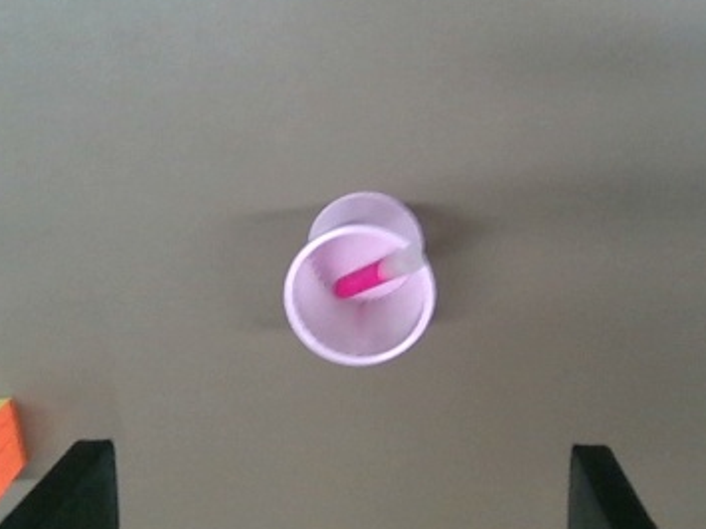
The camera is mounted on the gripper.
In this image, the depth of the spot at column 317, row 118 is roughly 21.0 inches.
Seen from the camera, the spot at column 611, row 84 lies at a depth of 20.3 inches.
From the lens, the spot at column 130, row 189 is about 21.9 inches away.
Looking through the camera, the spot at column 370, row 150 is about 21.2 inches away.
